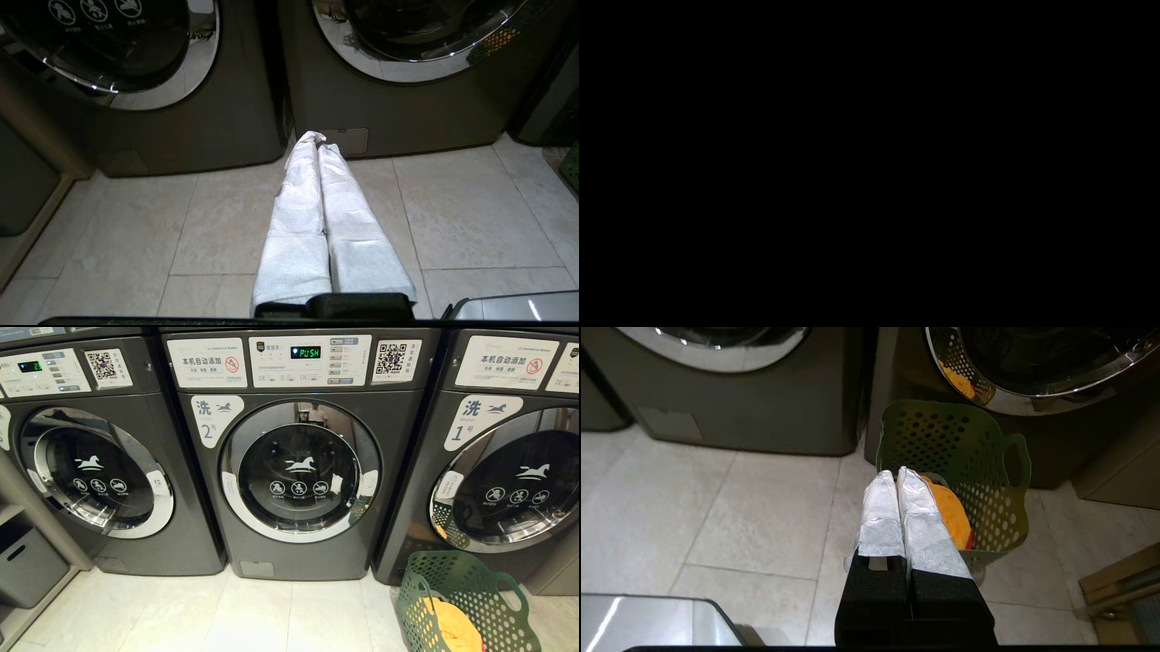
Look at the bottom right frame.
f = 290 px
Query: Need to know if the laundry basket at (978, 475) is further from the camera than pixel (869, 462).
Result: No
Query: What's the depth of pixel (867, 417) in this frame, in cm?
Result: About 90.7 centimetres
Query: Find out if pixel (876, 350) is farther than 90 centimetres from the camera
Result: No
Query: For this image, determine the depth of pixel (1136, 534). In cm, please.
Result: About 91.9 centimetres
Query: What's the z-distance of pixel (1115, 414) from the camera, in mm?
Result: About 729 millimetres
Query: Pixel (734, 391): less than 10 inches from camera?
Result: No
